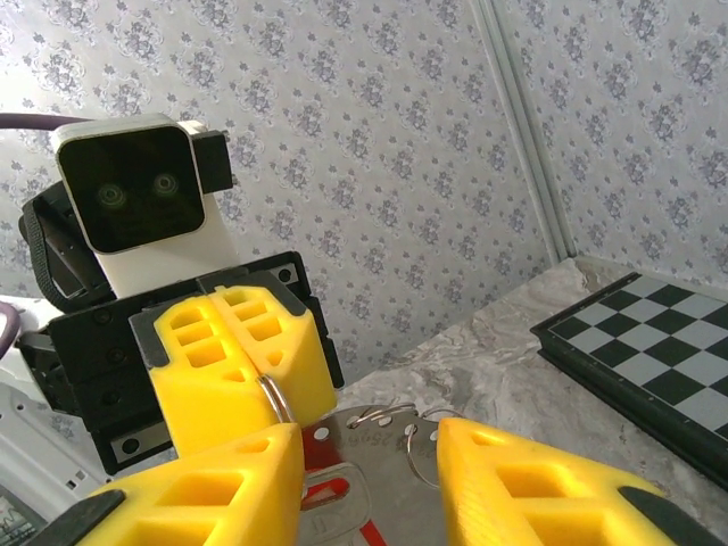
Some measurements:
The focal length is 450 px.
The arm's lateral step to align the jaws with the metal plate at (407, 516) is 1.0 cm right.
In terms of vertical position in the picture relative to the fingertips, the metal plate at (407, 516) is further down.
